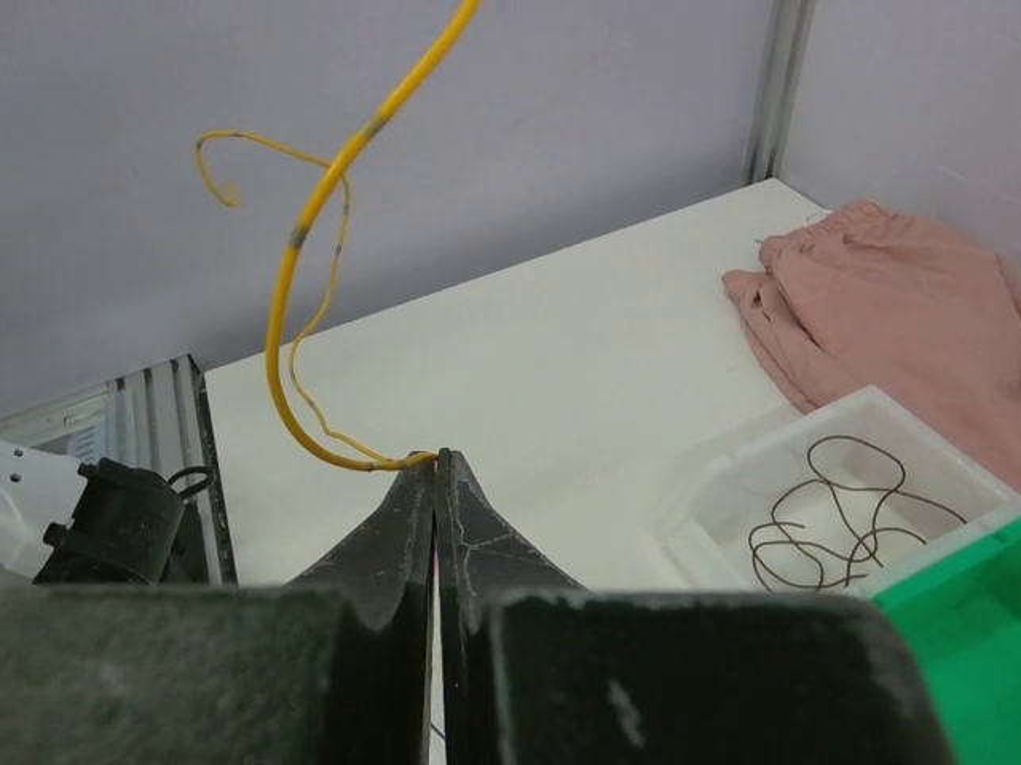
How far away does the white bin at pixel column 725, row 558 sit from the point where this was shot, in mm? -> 448mm
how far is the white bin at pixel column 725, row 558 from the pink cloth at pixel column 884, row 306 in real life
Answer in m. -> 0.303m
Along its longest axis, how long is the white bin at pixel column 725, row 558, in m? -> 0.192m
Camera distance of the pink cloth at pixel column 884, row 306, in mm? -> 591mm
